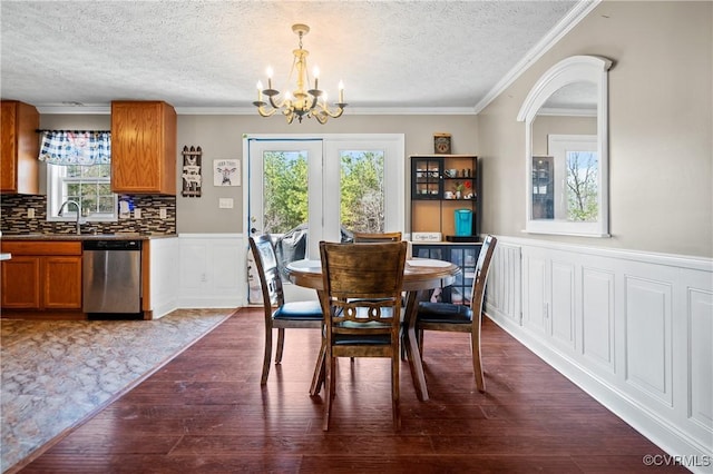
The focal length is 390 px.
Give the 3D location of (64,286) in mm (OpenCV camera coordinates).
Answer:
(-3026, 513, 4078)

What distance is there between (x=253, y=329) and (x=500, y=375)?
2.24m

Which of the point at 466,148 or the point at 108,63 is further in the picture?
the point at 466,148

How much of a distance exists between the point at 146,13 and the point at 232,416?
2585 millimetres

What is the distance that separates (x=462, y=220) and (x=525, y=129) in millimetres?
1372

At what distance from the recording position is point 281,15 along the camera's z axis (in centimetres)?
256

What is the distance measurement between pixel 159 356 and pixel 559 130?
3.37 metres

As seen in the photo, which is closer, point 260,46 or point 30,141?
point 260,46

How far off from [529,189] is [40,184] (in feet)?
17.6

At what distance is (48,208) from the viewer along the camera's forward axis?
467 centimetres

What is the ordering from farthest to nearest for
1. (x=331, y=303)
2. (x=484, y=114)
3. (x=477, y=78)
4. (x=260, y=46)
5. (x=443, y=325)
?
(x=484, y=114) → (x=477, y=78) → (x=260, y=46) → (x=443, y=325) → (x=331, y=303)

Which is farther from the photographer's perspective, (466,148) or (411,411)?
(466,148)

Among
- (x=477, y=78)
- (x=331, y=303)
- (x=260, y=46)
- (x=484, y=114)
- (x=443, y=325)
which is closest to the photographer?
(x=331, y=303)

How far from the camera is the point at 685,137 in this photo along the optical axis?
66.8 inches

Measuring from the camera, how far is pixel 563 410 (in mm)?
2156

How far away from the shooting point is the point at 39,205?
4.68 metres

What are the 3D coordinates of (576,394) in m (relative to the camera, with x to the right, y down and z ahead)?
(1.31, 0.94, 2.35)

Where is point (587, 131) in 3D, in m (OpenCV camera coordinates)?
(1.41, -0.64, 2.41)

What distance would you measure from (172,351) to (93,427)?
3.92 feet

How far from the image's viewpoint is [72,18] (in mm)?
2684

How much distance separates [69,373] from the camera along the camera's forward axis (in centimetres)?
267

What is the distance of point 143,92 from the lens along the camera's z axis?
13.6 ft

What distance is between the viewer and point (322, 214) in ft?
15.4
